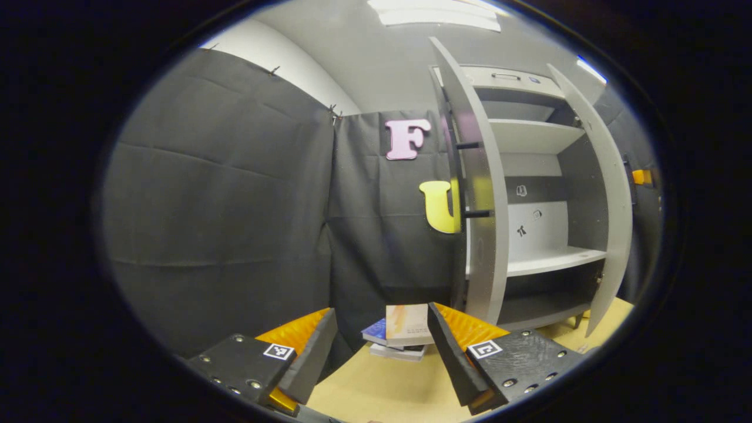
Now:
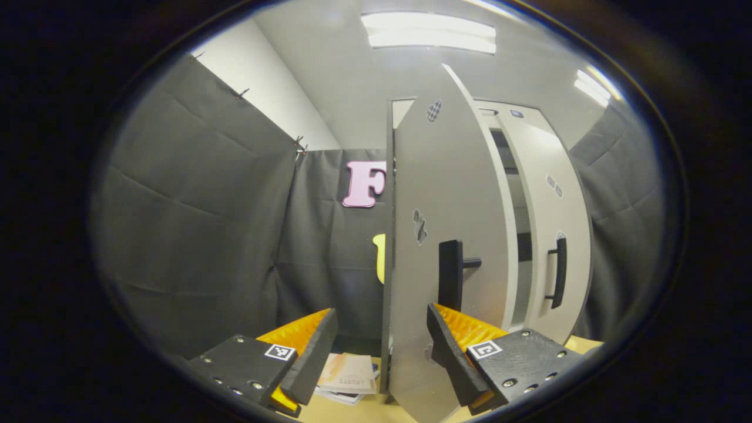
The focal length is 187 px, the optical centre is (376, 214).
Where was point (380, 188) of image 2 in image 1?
[420, 142]
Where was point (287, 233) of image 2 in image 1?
[336, 190]
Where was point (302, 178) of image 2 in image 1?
[344, 139]
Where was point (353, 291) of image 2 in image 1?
[405, 237]
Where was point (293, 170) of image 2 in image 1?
[333, 133]
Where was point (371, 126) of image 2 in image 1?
[394, 92]
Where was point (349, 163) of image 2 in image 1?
[387, 123]
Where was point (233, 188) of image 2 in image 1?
[282, 150]
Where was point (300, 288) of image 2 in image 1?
[354, 240]
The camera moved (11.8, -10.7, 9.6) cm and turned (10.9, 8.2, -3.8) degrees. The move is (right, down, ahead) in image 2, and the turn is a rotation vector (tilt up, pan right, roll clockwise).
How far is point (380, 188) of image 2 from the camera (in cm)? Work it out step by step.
Same point in image 1: (420, 142)
Lens distortion: too large to triangulate
Estimated depth ≈ 108.8 cm
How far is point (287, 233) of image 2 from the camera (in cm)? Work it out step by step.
Same point in image 1: (336, 190)
Lens distortion: too large to triangulate
Estimated depth ≈ 102.2 cm
